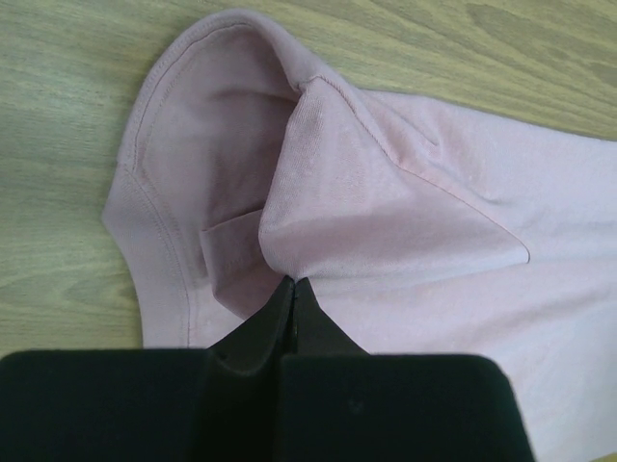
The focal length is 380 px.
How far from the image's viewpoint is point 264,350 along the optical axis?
76mm

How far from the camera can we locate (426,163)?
21.3cm

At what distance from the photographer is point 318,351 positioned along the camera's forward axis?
0.076m

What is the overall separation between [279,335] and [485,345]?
26.6 centimetres

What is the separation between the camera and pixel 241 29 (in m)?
0.156

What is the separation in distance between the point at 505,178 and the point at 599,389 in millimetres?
323

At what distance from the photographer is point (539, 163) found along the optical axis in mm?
256

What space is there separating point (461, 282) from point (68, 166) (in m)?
0.243

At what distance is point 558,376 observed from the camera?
368 millimetres

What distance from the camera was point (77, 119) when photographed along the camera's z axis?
0.502ft

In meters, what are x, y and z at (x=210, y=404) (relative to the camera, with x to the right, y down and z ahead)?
(-0.010, 0.017, 0.037)

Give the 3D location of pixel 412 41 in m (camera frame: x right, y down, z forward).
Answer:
(0.053, -0.102, 0.196)

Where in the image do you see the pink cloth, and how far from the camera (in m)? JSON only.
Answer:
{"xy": [415, 220], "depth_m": 0.222}

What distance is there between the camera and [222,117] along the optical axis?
0.172 meters

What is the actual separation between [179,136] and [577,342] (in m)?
0.396

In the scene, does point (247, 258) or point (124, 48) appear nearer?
point (124, 48)

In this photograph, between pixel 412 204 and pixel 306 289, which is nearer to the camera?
pixel 306 289

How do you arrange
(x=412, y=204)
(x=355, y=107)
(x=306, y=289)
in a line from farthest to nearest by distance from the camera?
1. (x=412, y=204)
2. (x=355, y=107)
3. (x=306, y=289)
